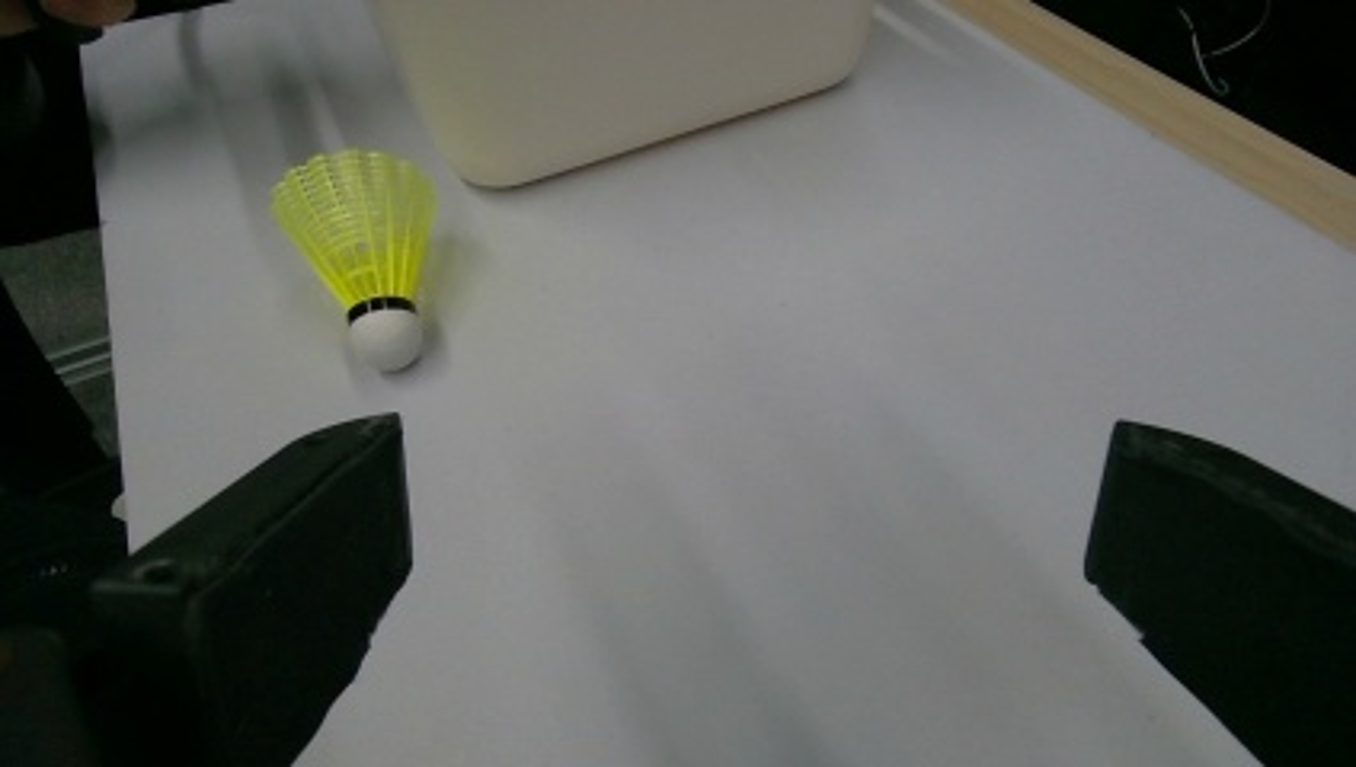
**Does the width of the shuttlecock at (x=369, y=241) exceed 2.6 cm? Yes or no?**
Yes

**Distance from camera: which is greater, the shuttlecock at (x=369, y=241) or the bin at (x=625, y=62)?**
The bin

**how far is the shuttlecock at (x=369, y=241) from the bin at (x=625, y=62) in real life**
13.9 cm

